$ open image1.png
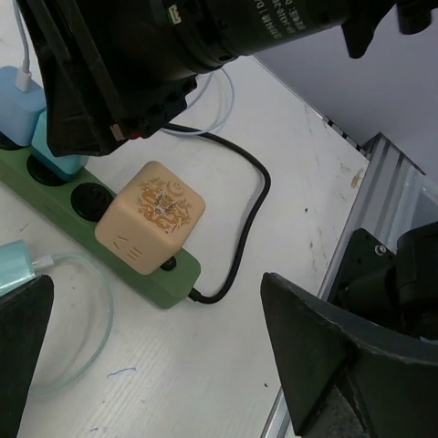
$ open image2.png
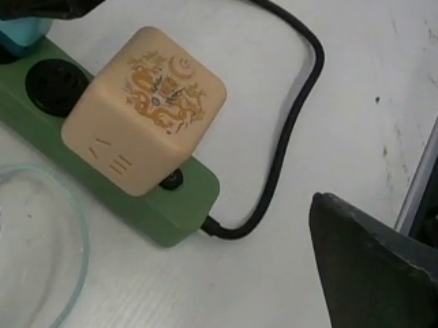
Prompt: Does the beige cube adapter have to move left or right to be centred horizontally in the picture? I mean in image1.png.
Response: Right.

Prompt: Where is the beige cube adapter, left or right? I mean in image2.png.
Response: Left.

